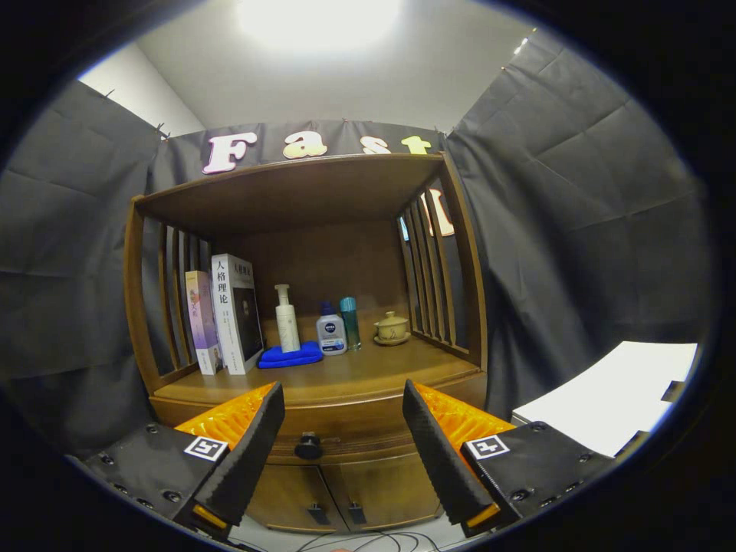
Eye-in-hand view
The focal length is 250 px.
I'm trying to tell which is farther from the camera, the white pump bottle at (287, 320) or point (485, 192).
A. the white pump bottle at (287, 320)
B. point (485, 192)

B

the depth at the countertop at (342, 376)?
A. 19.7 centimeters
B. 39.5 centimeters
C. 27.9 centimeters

B

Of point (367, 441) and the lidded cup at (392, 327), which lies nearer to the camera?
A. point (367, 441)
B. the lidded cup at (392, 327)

A

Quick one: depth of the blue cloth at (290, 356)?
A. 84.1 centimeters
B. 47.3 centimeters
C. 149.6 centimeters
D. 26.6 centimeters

B

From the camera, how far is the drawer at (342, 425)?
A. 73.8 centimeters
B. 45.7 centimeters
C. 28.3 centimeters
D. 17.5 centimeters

C

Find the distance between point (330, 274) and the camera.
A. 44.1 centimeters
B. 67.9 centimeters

B

